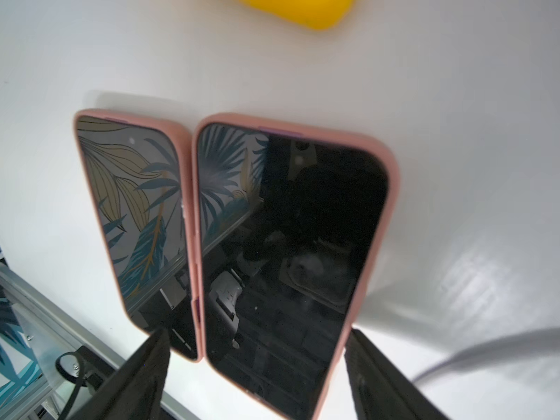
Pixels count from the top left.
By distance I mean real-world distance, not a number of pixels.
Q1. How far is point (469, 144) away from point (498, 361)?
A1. 7.3 centimetres

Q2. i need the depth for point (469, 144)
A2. 7.0 centimetres

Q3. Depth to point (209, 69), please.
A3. 8.5 centimetres

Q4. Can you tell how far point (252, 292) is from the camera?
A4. 10.8 centimetres

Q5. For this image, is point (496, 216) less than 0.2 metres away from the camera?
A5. yes

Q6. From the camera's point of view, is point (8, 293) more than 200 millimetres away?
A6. yes

